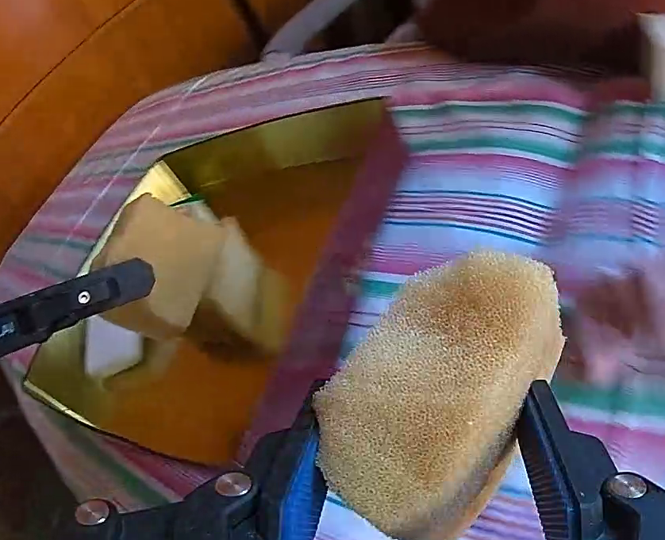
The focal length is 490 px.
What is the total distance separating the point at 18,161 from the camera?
83.0 centimetres

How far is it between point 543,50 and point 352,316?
0.256 m

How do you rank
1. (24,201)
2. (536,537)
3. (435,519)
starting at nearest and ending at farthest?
(435,519), (536,537), (24,201)

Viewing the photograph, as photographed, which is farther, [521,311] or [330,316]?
[330,316]

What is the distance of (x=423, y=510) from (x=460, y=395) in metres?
0.025

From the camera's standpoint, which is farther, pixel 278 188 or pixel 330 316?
pixel 278 188

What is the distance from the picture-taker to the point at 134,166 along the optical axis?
63.7 cm

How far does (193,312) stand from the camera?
29.0cm

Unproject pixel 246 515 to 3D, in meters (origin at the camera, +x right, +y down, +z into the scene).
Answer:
(-0.016, 0.041, 0.075)

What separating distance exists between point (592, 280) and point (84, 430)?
1.245 feet

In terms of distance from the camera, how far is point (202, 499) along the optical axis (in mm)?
76

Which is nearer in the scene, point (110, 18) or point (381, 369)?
point (381, 369)

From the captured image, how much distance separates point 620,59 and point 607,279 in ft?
0.708

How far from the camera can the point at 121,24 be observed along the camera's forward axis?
0.933 m

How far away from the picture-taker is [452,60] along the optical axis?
16.69 inches

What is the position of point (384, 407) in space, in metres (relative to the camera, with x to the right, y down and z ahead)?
(0.010, 0.029, 0.099)

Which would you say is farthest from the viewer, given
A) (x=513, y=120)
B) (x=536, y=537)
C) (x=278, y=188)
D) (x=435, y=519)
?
(x=278, y=188)

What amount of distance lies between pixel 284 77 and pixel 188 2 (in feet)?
2.301

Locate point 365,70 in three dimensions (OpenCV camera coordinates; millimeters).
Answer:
(29, -209, 485)

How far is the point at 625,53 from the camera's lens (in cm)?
29.2

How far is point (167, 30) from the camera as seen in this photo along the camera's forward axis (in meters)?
1.029

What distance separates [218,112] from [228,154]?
0.200 meters

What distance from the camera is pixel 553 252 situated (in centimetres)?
25.2
